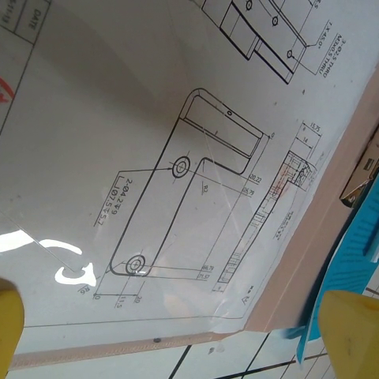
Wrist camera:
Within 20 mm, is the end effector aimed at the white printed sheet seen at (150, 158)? nope
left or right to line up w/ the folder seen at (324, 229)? My answer: right.
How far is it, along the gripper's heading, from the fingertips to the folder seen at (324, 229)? The folder seen at (324, 229) is 111 mm ahead.
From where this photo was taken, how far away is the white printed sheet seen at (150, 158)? Close to 100 mm.
